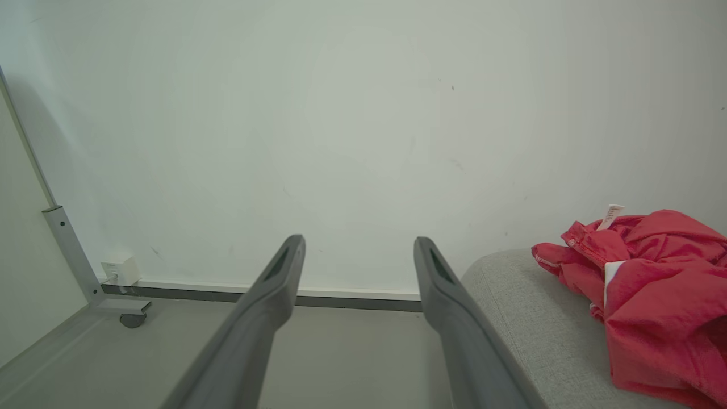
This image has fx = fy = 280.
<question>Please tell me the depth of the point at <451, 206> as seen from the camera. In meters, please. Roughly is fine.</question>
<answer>It's roughly 0.67 meters from the lens.</answer>
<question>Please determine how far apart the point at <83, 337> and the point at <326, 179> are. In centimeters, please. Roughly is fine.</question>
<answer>That's roughly 86 centimeters.</answer>
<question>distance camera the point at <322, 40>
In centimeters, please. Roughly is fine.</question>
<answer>Roughly 56 centimeters.</answer>
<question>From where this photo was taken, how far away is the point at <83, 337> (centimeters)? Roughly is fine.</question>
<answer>78 centimeters, roughly.</answer>
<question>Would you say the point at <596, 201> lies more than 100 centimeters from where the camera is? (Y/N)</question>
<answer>N</answer>
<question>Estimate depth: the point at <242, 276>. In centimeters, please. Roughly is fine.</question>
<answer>It's 85 centimeters away.</answer>
